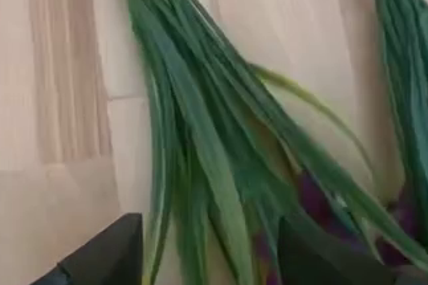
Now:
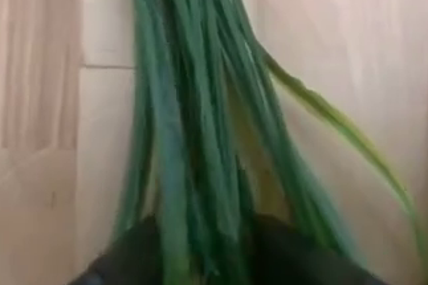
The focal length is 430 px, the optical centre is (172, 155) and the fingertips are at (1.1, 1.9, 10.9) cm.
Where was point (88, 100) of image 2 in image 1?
[114, 121]
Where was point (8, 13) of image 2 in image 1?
[54, 73]
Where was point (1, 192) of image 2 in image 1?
[67, 192]
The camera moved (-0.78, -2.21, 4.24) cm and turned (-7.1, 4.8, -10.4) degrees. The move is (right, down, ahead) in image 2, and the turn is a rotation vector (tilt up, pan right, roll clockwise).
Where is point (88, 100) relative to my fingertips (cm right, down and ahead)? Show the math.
In image 1: (114, 121)
Lens distortion: small
With the camera's turn undone = (114, 121) rotated by (7.1, -4.8, 10.4) degrees = (88, 52)
Shift in y = 52 - 100 = -48 px
Pixels from centre = 52 - 155 = -103 px
Depth = (focal length × move down - pixels from centre × move ahead) / shift = (430 × (-2.21) - (-103) × 4.24) / (-48) = (-950.3 - (-436.72)) / (-48) = -513.58 / (-48) = 10.7 cm
Right of the camera = (x - centre x) × depth / focal length = (88 - 172) × 10.7 / 430 = -2.1 cm
Down from the camera = (y - centre y) × depth / focal length = (100 - 155) × 10.7 / 430 = -1.4 cm
Offset = (right, down, depth) - fingertips = (-2.1, -1.4, 10.7) - (1.1, 1.9, 10.9) = (-3.2, -3.3, -0.2) cm
Would the fingertips close on that exact spot? no
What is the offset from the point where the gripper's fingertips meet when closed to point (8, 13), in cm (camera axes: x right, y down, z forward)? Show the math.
In image 1: (54, 73)
Lens distortion: small
With the camera's turn undone = (54, 73) rotated by (7.1, -4.8, 10.4) degrees = (32, -12)
Shift in y = -12 - 13 = -25 px
Pixels from centre = -12 - 155 = -167 px
Depth = (focal length × move down - pixels from centre × move ahead) / shift = (430 × (-2.21) - (-167) × 4.24) / (-25) = (-950.3 - (-708.08)) / (-25) = -242.22 / (-25) = 9.7 cm
Right of the camera = (x - centre x) × depth / focal length = (8 - 172) × 9.7 / 430 = -3.7 cm
Down from the camera = (y - centre y) × depth / focal length = (13 - 155) × 9.7 / 430 = -3.2 cm
Offset = (right, down, depth) - fingertips = (-3.7, -3.2, 9.7) - (1.1, 1.9, 10.9) = (-4.8, -5.1, -1.2) cm
Would the fingertips close on that exact spot? no
